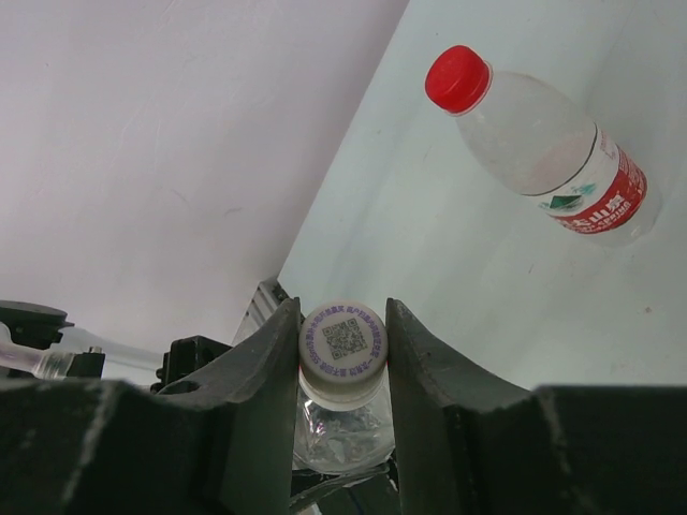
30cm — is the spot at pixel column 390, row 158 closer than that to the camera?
Nope.
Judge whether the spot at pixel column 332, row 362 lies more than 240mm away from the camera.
Nope.
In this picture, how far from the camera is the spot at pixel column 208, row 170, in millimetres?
About 750mm.
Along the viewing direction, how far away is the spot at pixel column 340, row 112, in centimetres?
About 81.9cm.
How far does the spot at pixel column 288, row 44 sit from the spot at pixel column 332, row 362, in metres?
About 0.736m.
